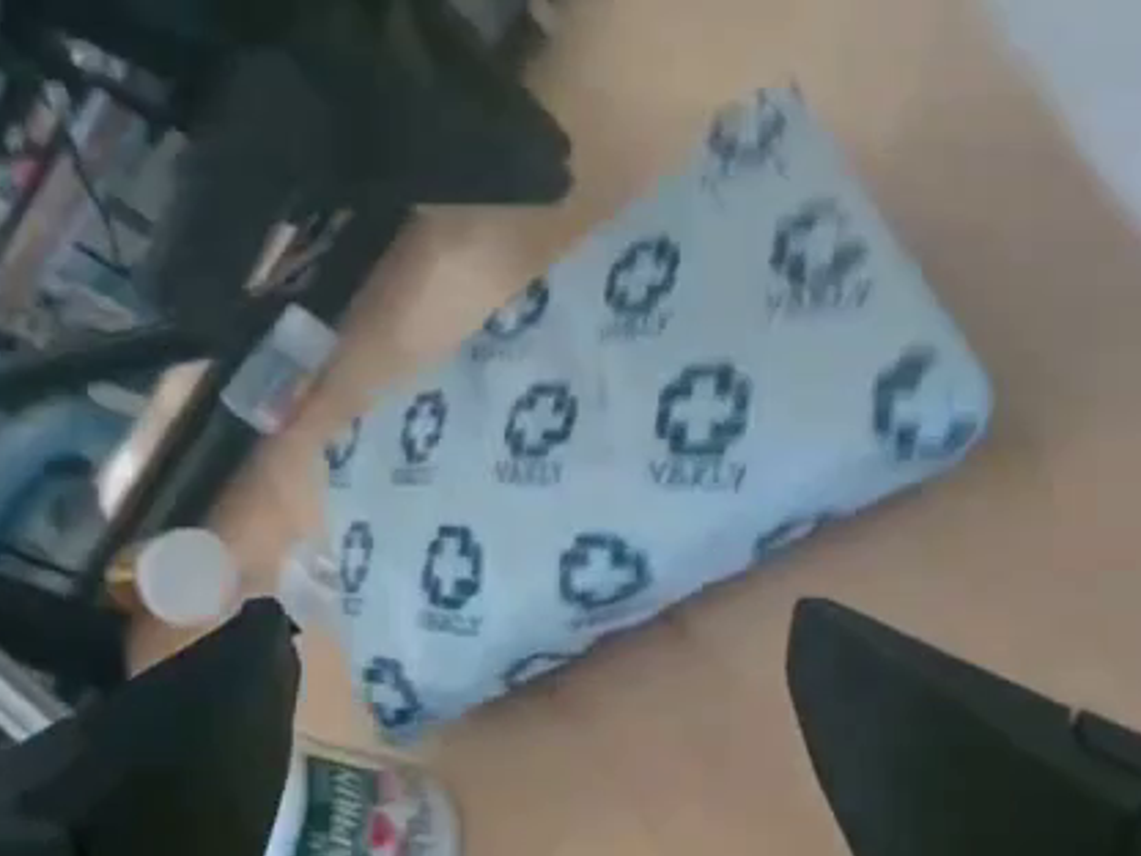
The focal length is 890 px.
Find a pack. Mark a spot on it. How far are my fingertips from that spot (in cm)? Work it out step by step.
Where the fingertips would meet: at (569, 643), depth ≈ 10.9 cm
Pack: at (662, 495), depth ≈ 21.0 cm
Forward = object depth − fingertip depth = 21.0 − 10.9 = 10.1 cm
Right of the fingertips ≈ 3.2 cm
Down from the fingertips ≈ -1.8 cm
Distance = √(forward² + right² + down²) = √(10.1² + 3.2² + (-1.8)²) = 10.7 cm
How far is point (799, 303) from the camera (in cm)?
19.8
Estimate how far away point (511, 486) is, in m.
0.239
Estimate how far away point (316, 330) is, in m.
0.448
